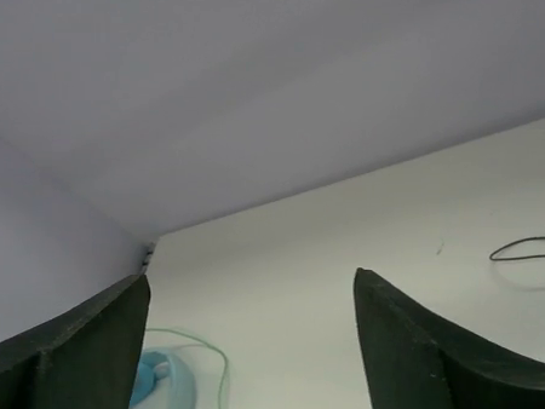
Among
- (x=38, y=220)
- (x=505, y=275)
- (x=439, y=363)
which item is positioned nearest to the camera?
(x=439, y=363)

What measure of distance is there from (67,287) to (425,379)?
98.0cm

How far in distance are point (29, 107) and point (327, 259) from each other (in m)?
0.58

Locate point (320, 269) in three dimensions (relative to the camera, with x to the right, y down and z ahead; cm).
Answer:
(7.4, 10.0, 73.9)

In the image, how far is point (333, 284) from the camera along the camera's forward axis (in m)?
0.71

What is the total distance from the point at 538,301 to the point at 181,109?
57.5 centimetres

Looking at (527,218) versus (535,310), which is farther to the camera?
(527,218)

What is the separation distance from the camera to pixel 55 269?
3.077 feet

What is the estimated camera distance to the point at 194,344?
80.1cm

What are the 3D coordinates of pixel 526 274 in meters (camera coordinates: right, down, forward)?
(0.292, 0.080, 0.547)

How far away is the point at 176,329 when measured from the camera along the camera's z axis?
2.801ft

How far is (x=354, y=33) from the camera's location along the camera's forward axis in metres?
0.63

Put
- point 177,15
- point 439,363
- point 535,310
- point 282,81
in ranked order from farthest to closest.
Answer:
point 282,81 > point 177,15 > point 535,310 > point 439,363

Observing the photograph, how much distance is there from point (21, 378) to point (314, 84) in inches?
26.19

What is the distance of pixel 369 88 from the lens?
0.69 metres

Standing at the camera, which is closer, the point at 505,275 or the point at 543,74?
the point at 505,275

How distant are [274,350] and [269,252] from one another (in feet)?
0.62

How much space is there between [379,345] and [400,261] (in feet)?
1.86

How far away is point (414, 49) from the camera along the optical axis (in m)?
0.63

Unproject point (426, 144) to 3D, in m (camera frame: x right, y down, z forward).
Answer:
(0.239, -0.092, 0.746)

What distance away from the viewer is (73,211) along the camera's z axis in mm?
1004

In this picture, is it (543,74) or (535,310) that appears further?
(543,74)

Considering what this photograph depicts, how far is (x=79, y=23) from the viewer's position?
68.9 cm
